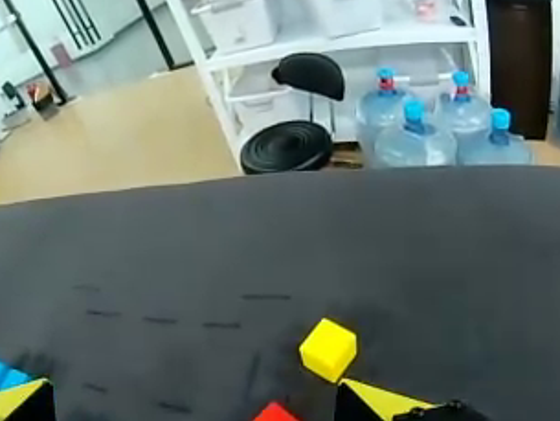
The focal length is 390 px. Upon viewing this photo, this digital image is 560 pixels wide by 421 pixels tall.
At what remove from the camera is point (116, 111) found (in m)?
3.083

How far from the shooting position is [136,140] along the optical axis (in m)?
2.499

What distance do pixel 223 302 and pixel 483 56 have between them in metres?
1.370

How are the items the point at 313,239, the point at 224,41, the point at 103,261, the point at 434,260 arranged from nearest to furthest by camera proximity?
the point at 434,260 → the point at 313,239 → the point at 103,261 → the point at 224,41

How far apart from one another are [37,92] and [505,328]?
4656 mm

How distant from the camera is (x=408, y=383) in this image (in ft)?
0.831

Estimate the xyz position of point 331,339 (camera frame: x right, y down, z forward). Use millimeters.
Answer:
(39, 90, 265)

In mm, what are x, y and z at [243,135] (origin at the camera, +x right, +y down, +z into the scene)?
(-163, -350, 1773)

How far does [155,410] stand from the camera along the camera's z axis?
27.6 centimetres

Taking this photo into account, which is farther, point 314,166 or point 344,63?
point 344,63

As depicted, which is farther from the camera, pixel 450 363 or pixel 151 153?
pixel 151 153

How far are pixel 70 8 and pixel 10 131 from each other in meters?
1.887

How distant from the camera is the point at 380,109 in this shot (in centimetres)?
126.9

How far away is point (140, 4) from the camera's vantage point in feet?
10.094

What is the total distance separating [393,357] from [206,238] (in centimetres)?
24.2

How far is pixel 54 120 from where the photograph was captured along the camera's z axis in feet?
11.704

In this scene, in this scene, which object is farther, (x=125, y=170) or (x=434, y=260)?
(x=125, y=170)

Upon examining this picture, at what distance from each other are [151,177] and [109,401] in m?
1.913

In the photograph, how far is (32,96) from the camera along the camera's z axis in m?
3.658

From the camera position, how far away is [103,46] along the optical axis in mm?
3458

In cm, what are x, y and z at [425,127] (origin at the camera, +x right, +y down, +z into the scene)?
(44.3, -25.2, 110.0)

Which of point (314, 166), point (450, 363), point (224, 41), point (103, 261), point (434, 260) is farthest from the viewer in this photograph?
point (224, 41)

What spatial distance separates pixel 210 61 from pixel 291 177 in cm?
121.9
